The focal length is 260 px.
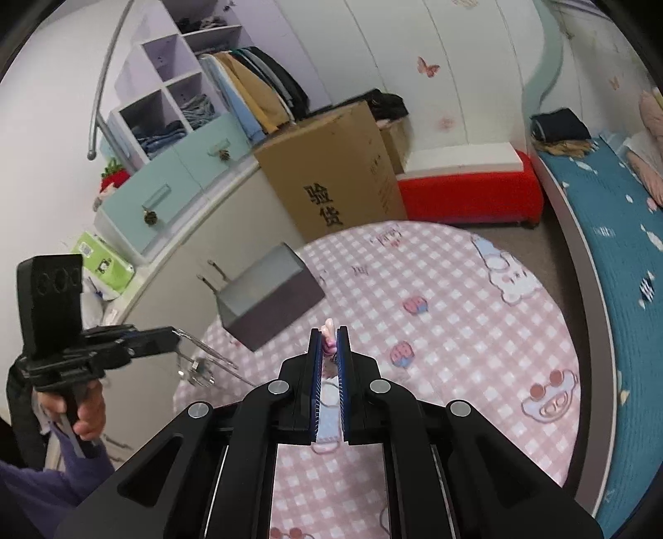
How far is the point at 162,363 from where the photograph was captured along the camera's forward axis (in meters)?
0.702

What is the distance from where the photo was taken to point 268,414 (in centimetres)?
6.6

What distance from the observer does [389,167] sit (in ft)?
3.603

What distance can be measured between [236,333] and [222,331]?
4.66 inches

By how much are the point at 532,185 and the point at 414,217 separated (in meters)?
0.699

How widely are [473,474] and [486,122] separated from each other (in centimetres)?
160.8

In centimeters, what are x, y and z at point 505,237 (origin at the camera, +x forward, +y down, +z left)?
(112.2, -21.0, -95.6)

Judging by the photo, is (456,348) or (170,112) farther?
(170,112)

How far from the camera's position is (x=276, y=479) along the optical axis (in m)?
0.213

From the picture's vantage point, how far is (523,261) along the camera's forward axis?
3.239ft

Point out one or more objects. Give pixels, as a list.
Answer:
- thin silver chain necklace (203, 365)

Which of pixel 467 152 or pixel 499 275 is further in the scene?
pixel 467 152

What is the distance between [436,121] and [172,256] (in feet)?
4.860

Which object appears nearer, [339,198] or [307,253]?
[307,253]

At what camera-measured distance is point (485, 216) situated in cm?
114.4

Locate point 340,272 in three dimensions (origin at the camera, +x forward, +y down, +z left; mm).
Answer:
(405, -7, -22)

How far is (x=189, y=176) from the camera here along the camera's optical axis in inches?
34.20

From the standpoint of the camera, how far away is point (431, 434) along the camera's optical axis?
6.4 centimetres
